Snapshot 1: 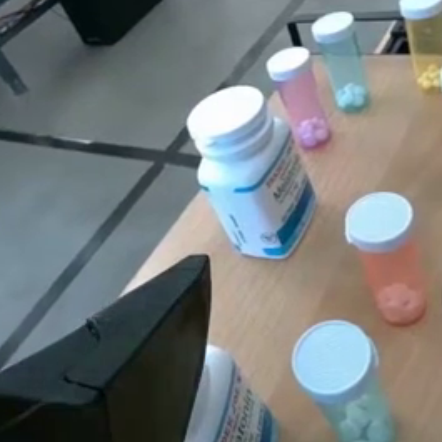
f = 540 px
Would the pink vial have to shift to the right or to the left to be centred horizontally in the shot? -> left
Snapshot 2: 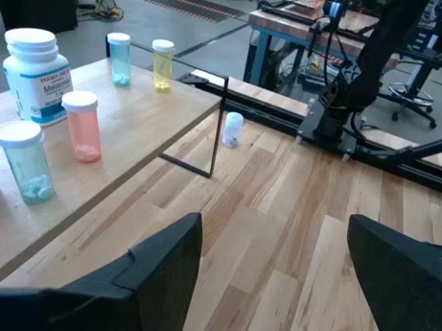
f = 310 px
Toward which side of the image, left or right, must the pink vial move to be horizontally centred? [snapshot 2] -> right
